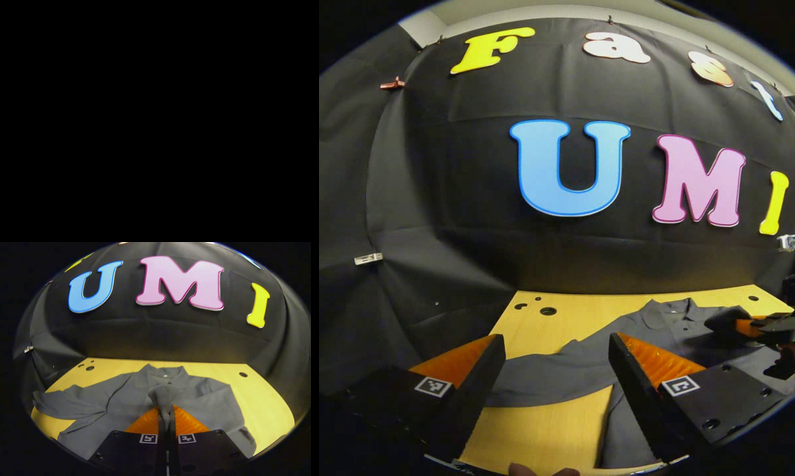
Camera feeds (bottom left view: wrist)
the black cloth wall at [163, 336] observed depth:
45.9 centimetres
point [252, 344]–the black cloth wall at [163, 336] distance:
52.4 centimetres
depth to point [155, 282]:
29.8 centimetres
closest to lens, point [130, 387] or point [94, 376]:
point [130, 387]
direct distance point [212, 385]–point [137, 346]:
39.2 centimetres
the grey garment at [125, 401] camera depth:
29.9 centimetres
